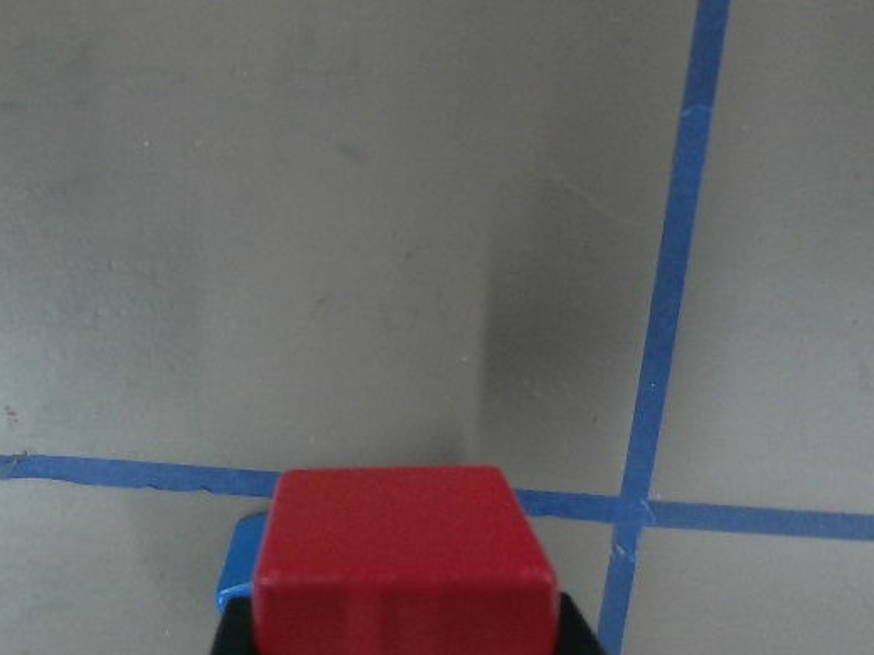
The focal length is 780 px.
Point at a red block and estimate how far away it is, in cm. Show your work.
Position in the image: (408, 598)
Edges: (255, 613), (556, 613)
Span in pixels = 556 − 255 = 301 px
Real span ≈ 5.0 cm
Distance from the camera = focal length × real span / span in pixels = 780 × 5.0 / 301 = 13.0 cm
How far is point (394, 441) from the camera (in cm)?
26.8
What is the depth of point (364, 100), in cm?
24.4
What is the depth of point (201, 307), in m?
0.258
